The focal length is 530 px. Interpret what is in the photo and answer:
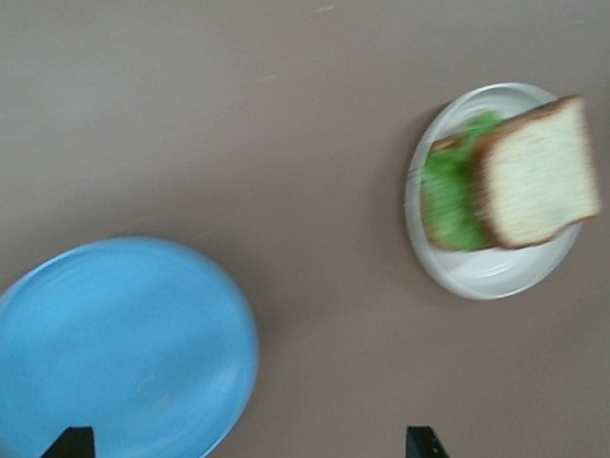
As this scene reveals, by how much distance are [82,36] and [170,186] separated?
0.403 feet

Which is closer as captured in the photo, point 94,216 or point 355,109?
point 94,216

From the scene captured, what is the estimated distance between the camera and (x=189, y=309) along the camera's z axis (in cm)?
41.1

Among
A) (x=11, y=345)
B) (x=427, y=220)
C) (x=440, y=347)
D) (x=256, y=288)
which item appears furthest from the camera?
(x=440, y=347)

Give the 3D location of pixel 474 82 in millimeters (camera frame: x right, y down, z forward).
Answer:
(157, -136, 494)

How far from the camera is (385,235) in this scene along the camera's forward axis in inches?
18.89

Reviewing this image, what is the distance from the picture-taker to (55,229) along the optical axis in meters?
0.377

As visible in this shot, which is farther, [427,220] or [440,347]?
[440,347]

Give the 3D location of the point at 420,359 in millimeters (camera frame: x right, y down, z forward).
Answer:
(111, 126, 511)

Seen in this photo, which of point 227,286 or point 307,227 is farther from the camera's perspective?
point 307,227

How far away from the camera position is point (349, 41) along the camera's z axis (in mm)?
443

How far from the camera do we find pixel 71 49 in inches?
14.41

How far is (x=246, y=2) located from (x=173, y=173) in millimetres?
144

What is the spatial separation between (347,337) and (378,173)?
15.0cm

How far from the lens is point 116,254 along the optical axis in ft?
1.249

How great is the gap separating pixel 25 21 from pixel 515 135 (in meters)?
0.376

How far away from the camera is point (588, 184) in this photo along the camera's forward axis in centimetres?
46.6

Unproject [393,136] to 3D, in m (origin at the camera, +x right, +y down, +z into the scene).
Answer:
(0.078, -0.082, 0.470)

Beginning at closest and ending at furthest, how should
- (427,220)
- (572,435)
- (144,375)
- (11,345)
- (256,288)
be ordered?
1. (11,345)
2. (144,375)
3. (256,288)
4. (427,220)
5. (572,435)

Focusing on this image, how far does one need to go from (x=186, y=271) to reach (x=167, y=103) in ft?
0.418

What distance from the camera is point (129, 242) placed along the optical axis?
38.0 cm

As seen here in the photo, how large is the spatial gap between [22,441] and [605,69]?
62.8 cm

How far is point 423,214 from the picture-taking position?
0.469 meters
